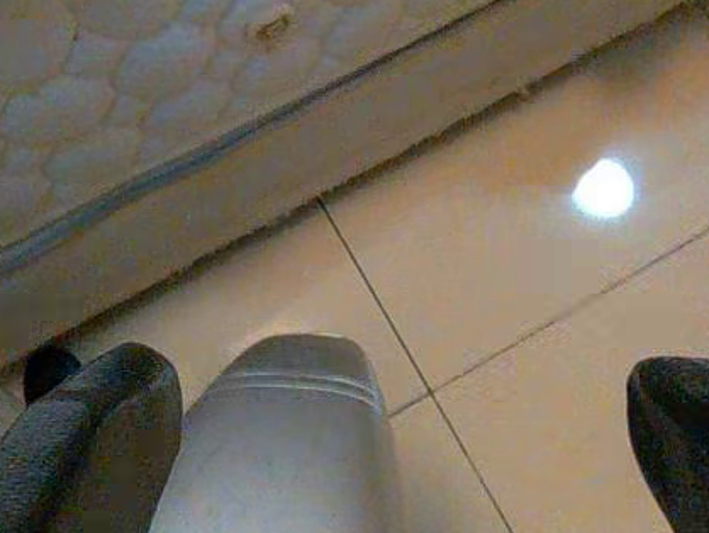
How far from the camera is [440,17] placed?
1.747 feet

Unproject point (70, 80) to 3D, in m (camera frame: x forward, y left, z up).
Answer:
(0.383, 0.155, 0.101)

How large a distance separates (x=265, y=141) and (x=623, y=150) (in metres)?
0.434

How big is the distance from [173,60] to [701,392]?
386 millimetres

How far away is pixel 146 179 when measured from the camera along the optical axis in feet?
1.651

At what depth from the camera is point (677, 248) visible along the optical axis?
0.761 metres

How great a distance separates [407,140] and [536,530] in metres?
0.415

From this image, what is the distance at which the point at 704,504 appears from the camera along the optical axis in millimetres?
82

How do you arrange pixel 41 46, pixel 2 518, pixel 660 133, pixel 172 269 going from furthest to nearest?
pixel 660 133
pixel 172 269
pixel 41 46
pixel 2 518

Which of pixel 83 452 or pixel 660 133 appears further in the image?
pixel 660 133

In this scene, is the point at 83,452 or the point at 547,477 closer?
the point at 83,452

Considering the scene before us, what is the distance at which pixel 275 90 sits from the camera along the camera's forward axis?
0.499m

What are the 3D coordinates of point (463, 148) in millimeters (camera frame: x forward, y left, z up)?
(749, -118, 125)

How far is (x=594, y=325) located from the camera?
28.65 inches

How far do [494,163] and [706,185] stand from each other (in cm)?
25.0

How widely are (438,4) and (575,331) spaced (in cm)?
37.6

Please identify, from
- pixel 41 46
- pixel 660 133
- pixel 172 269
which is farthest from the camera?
pixel 660 133

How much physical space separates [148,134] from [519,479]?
19.05 inches

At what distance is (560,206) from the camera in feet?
2.462

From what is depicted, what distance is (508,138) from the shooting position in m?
0.758

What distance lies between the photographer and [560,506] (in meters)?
0.685

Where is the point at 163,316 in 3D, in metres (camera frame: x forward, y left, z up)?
(0.686, 0.190, -0.051)
